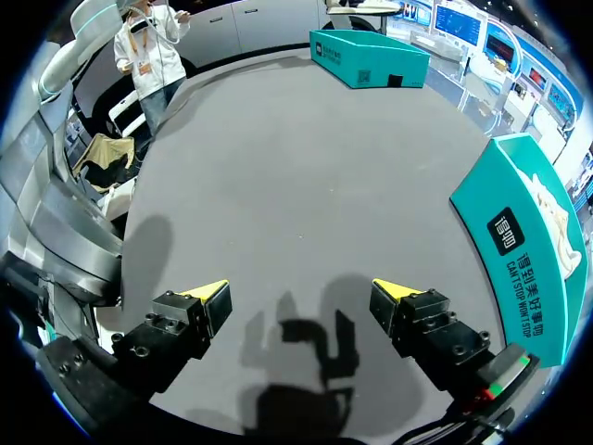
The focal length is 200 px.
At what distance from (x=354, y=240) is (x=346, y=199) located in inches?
2.55

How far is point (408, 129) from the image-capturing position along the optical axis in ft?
1.193

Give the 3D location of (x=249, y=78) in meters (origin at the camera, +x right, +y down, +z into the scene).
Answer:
(-0.186, -0.489, 0.576)

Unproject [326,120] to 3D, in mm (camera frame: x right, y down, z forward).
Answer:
(55, -201, 390)

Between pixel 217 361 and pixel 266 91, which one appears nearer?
pixel 217 361

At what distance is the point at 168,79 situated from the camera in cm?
83.6

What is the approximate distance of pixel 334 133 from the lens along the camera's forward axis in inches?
14.32

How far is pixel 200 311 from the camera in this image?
0.074m

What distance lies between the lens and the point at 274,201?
29.3 cm

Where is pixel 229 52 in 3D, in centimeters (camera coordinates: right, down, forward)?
(-88.1, -197.9, 169.6)

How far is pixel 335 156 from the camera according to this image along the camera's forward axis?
331mm

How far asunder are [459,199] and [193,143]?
0.556 meters

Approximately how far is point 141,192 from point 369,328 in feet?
1.648

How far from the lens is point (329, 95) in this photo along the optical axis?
17.70 inches

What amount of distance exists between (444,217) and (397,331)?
260mm

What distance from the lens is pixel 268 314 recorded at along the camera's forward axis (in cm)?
21.2

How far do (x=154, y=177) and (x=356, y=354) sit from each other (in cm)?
50.4

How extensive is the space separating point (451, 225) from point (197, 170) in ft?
1.532

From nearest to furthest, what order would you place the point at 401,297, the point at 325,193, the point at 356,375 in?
the point at 401,297, the point at 356,375, the point at 325,193

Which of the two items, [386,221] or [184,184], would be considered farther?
[184,184]

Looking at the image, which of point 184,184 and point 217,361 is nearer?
point 217,361

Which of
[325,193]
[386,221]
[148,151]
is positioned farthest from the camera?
[148,151]

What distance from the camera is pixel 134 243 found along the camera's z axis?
0.274 meters
